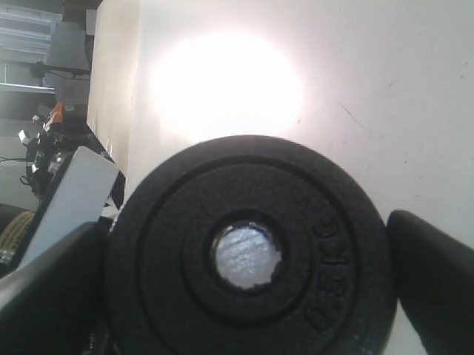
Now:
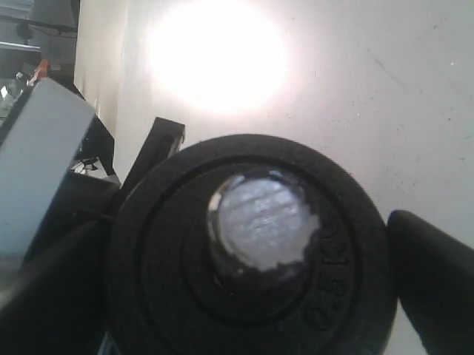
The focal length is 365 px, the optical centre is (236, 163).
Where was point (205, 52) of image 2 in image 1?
[207, 99]
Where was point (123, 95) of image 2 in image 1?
[133, 135]
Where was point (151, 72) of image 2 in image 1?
[159, 115]
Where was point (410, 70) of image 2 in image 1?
[374, 120]
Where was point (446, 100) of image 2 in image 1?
[402, 146]
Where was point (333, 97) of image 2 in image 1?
[315, 141]
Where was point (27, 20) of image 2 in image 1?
[45, 65]
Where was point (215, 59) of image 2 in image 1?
[216, 105]
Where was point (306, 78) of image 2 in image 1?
[292, 124]
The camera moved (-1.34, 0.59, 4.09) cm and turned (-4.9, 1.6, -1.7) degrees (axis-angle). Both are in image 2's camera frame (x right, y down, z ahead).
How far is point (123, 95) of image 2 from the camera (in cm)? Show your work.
In image 1: (133, 135)
Lens distortion: small
Without the rotation = (133, 135) rotated by (4.9, -1.6, 1.7) degrees = (122, 100)
Disparity in y = 100 - 95 = 5 px, too small to triangulate
Depth ~ 101.9 cm
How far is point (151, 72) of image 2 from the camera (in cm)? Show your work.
In image 1: (159, 115)
Lens distortion: small
Without the rotation = (159, 115) rotated by (4.9, -1.6, 1.7) degrees = (149, 80)
Disparity in y = 80 - 72 = 8 px, too small to triangulate
Depth ~ 75.4 cm
